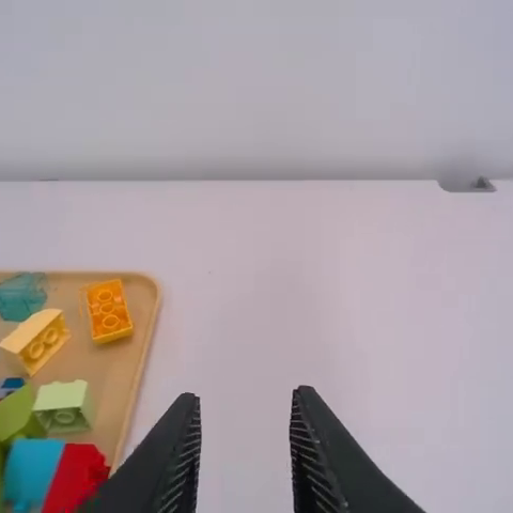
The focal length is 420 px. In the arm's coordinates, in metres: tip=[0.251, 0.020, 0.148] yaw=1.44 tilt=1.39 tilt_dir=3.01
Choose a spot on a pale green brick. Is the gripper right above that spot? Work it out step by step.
Pale green brick: pixel (63, 404)
Where the gripper would land: below the image
Gap right in the image ≈ -0.124 m
Gap up in the image ≈ 0.106 m
Image right, in the arm's axes = (cos(yaw), sin(yaw)) = (cos(1.44), sin(1.44)) = (0.130, 0.991)
Image up, in the arm's axes = (-sin(yaw), cos(yaw)) = (-0.991, 0.130)
Move = gap right × image right + gap up × image up = -0.124 × (0.130, 0.991) + 0.106 × (-0.991, 0.130) = (-0.121, -0.109) m
New position = tip + move = (0.251, 0.020) + (-0.121, -0.109) = (0.130, -0.089) m
Length of the move = √((-0.121)² + (-0.109)²) = 0.163 m
Lined up (within 0.02 m)? 0.163 ≥ 0.02, so no
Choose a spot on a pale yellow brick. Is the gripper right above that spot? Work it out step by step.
Pale yellow brick: pixel (36, 340)
Where the gripper would land: below the image
Gap right in the image ≈ -0.167 m
Gap up in the image ≈ 0.168 m
Image right, in the arm's axes = (cos(yaw), sin(yaw)) = (cos(1.44), sin(1.44)) = (0.130, 0.991)
Image up, in the arm's axes = (-sin(yaw), cos(yaw)) = (-0.991, 0.130)
Move = gap right × image right + gap up × image up = -0.167 × (0.130, 0.991) + 0.168 × (-0.991, 0.130) = (-0.188, -0.144) m
New position = tip + move = (0.251, 0.020) + (-0.188, -0.144) = (0.063, -0.124) m
Length of the move = √((-0.188)² + (-0.144)²) = 0.237 m
Lined up (within 0.02 m)? 0.237 ≥ 0.02, so no
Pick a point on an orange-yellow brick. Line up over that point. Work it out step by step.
Orange-yellow brick: pixel (109, 310)
Where the gripper would land: below the image
Gap right in the image ≈ -0.119 m
Gap up in the image ≈ 0.200 m
Image right, in the arm's axes = (cos(yaw), sin(yaw)) = (cos(1.44), sin(1.44)) = (0.130, 0.991)
Image up, in the arm's axes = (-sin(yaw), cos(yaw)) = (-0.991, 0.130)
Move = gap right × image right + gap up × image up = -0.119 × (0.130, 0.991) + 0.200 × (-0.991, 0.130) = (-0.214, -0.092) m
New position = tip + move = (0.251, 0.020) + (-0.214, -0.092) = (0.037, -0.072) m
Length of the move = √((-0.214)² + (-0.092)²) = 0.233 m
Lined up before moving (within 0.02 m)? 0.233 ≥ 0.02, so no
